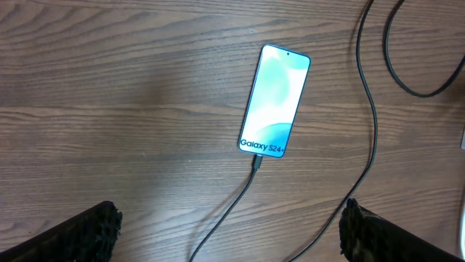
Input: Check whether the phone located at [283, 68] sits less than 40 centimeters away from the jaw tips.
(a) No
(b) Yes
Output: (b) Yes
